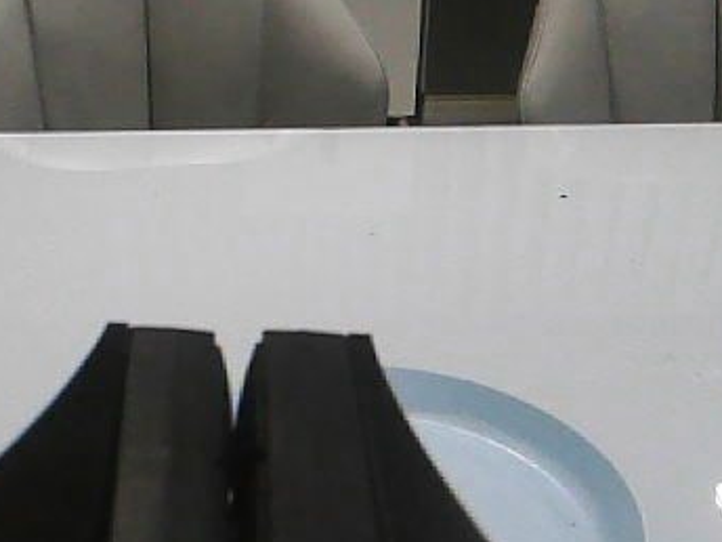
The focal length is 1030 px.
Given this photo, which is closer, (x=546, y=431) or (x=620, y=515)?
(x=620, y=515)

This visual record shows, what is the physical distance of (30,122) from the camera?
110.8cm

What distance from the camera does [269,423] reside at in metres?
0.098

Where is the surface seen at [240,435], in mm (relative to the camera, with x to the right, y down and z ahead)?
(-12, 17, 106)

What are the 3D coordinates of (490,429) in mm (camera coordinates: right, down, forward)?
(58, 72, 491)

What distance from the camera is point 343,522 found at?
0.086 meters

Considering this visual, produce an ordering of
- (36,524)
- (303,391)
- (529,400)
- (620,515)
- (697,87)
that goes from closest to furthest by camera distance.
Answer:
(36,524) < (303,391) < (620,515) < (529,400) < (697,87)

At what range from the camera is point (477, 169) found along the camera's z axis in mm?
845

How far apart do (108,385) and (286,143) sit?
2.619 feet

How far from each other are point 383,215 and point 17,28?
22.80 inches

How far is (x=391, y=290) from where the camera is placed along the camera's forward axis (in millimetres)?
625

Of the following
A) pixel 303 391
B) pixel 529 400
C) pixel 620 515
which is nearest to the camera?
pixel 303 391

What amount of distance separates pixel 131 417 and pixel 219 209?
2.142 feet

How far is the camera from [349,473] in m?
0.092

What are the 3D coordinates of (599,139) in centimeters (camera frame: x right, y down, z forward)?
(20.7, -11.6, 92.8)

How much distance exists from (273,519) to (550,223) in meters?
0.670

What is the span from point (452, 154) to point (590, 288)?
10.45 inches

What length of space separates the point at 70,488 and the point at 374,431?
1.15 inches

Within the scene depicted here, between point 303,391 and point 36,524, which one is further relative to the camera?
point 303,391

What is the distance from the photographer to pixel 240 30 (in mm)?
1175

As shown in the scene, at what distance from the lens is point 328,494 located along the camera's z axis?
3.51 inches

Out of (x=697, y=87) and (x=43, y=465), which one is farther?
(x=697, y=87)

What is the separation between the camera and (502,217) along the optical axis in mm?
744
